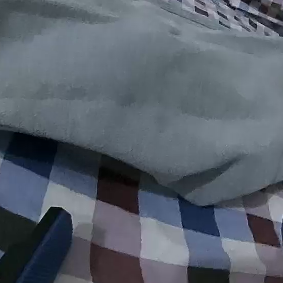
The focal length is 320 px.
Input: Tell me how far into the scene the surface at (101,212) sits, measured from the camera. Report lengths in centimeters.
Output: I'd say 14.5 cm.
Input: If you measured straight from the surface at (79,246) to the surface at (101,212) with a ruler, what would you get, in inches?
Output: Looks like 0.9 in.
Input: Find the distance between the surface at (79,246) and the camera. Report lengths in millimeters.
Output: Somewhere near 127 mm.
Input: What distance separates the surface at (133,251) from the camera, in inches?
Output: 5.4 in from the camera.
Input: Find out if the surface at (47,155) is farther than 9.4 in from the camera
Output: no
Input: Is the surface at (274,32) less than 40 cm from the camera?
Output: no
